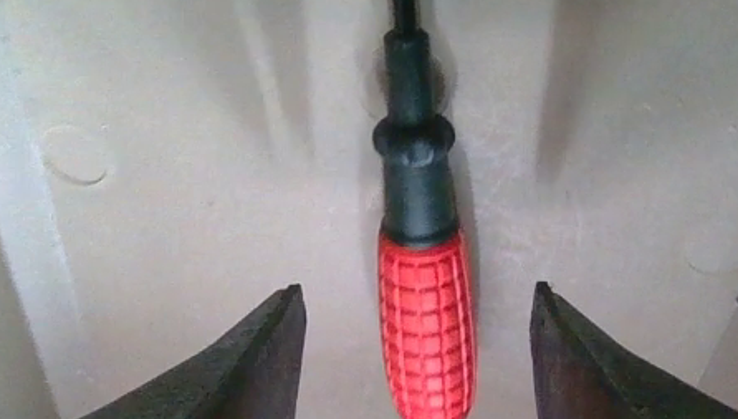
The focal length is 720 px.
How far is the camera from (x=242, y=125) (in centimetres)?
15.8

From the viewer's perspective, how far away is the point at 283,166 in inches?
6.42

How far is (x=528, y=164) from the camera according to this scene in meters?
0.154

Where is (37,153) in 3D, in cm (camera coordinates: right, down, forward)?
(-7.5, -1.3, 16.9)

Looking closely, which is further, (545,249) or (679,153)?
(545,249)

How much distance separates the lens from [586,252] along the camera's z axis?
0.541 ft

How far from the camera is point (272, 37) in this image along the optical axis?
145mm

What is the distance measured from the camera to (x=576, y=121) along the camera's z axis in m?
0.146

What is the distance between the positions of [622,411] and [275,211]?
0.106 metres

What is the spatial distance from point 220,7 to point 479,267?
83 millimetres

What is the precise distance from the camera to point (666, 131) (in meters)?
0.144

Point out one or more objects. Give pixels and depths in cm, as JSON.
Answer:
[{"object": "screwdriver", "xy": [426, 328], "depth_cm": 16.0}, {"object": "tan bin", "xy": [148, 72], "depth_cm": 15.2}]

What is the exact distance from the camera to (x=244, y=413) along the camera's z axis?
10.0 centimetres

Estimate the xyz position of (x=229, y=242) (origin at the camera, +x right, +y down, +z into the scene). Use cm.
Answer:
(-3.4, 0.8, 17.9)

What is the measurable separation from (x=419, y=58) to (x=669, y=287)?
85 millimetres

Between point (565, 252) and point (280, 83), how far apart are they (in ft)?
0.249

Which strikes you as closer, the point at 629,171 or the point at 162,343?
the point at 629,171

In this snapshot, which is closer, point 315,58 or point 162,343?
point 315,58
